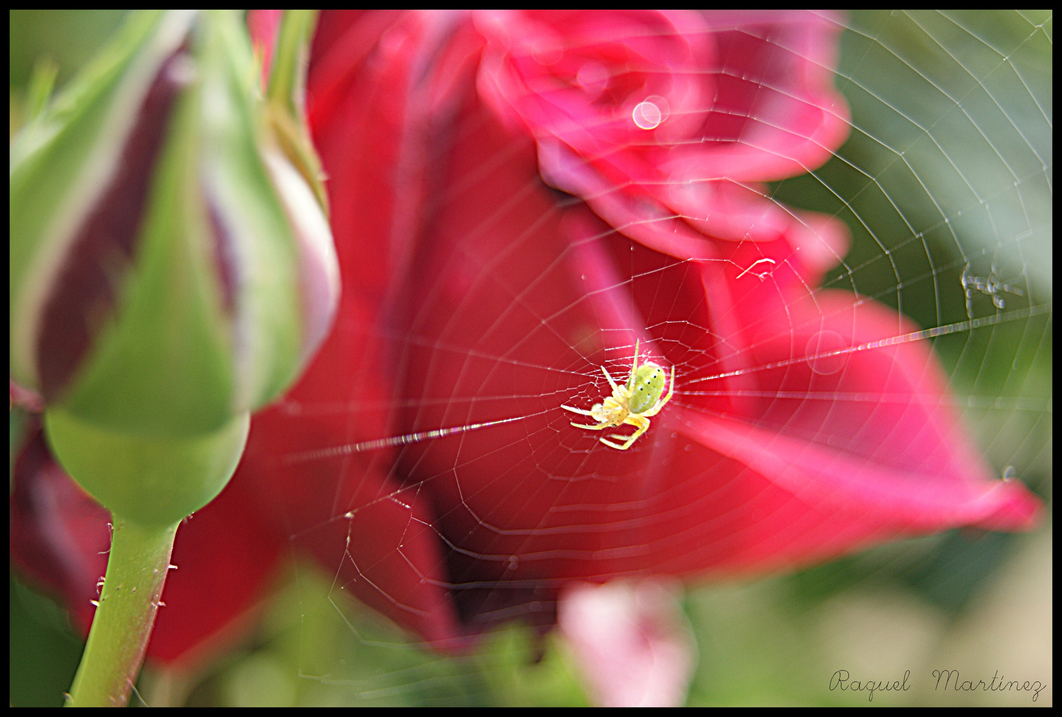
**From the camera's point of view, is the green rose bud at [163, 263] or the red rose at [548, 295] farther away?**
The red rose

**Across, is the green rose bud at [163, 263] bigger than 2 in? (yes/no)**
No

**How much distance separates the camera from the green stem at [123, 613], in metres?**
0.080 m

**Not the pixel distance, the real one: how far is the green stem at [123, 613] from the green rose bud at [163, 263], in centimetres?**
3.0 cm

